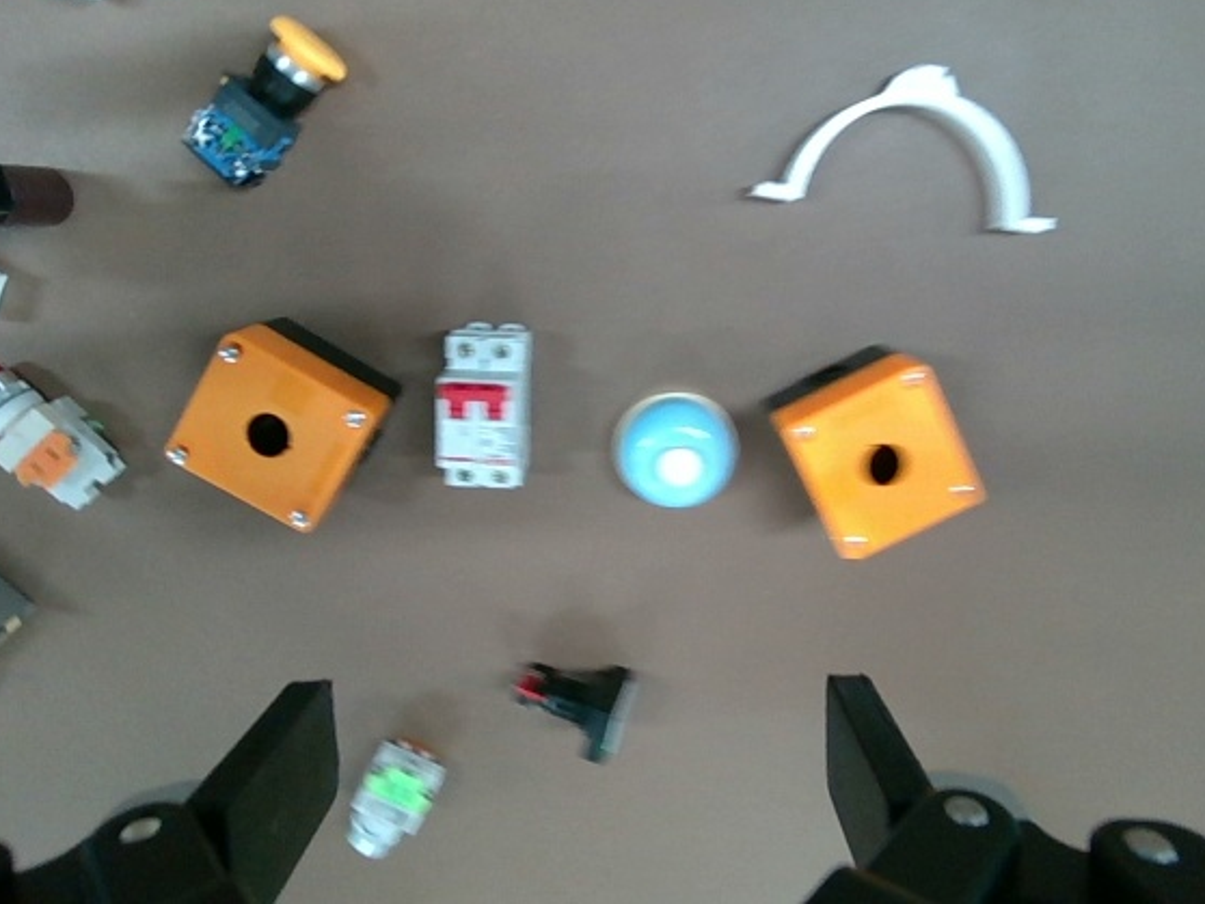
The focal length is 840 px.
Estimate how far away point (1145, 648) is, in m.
0.500
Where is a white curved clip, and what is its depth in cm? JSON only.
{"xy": [925, 89], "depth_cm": 41.3}
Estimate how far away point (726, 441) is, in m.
0.438
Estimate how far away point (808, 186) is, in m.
0.436
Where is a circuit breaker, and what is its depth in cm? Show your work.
Location: (484, 385)
Edges: (481, 487), (485, 325)
Size in pixels = √((485 - 481)² + (487 - 325)²) = 162 px
Real size ≈ 8.1 cm
Depth = focal length × real size / size in pixels = 840 × 8.1 / 162 = 42.0 cm
